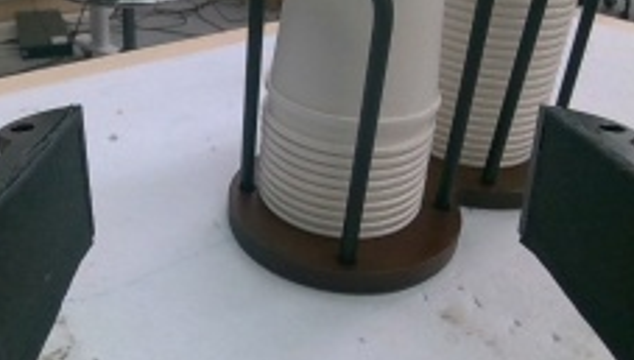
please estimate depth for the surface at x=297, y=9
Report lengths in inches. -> 9.0
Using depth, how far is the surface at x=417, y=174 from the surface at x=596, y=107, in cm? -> 23.7
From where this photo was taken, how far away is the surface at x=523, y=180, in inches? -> 12.6
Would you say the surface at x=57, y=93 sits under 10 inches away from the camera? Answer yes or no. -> no
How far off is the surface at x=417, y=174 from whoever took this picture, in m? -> 0.266
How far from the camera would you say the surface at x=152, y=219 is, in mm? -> 280
